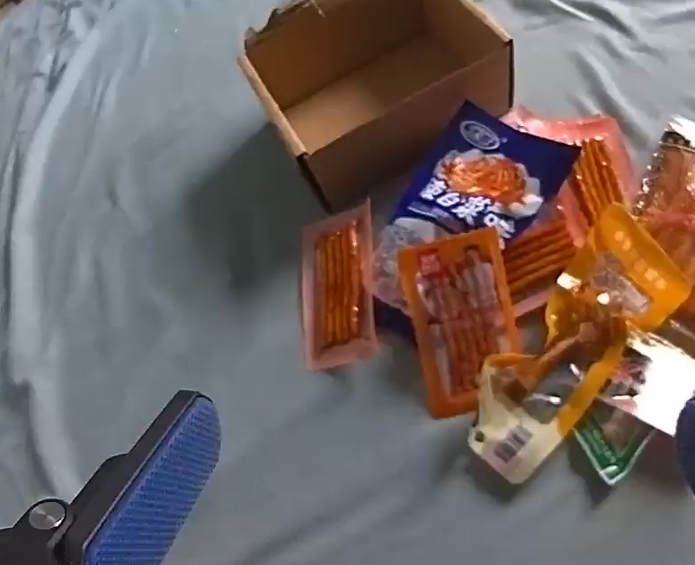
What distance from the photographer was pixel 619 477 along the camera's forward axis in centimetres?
28.2

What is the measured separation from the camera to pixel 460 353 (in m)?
0.326

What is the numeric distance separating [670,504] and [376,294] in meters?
0.228

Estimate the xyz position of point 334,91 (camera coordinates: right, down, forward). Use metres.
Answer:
(-0.014, -0.163, 0.458)

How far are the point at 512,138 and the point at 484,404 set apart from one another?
7.11 inches

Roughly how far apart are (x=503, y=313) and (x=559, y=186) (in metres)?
0.084

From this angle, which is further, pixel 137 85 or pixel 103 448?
pixel 137 85

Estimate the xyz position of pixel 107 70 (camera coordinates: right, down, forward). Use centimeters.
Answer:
(-29.5, -23.9, 58.2)

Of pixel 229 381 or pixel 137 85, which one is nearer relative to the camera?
pixel 229 381

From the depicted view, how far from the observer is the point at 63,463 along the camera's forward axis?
39.4 cm

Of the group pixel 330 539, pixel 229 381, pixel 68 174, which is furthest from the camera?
pixel 68 174

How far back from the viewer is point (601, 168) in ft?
1.124

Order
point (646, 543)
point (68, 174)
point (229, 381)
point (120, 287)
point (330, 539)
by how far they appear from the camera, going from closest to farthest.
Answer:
point (646, 543) < point (330, 539) < point (229, 381) < point (120, 287) < point (68, 174)

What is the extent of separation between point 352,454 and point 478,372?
0.310ft

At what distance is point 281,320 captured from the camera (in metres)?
0.389

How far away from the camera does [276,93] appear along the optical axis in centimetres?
44.7

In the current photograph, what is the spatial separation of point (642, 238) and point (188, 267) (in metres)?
0.331

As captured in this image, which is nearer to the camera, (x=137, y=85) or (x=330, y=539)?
(x=330, y=539)

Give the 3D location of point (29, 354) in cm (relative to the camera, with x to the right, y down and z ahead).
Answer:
(-29.2, 6.9, 44.4)

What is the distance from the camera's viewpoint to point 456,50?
423 mm

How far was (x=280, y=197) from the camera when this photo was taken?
1.415 ft

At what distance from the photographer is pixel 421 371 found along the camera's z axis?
34.7 centimetres

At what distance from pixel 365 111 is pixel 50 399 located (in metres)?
0.363
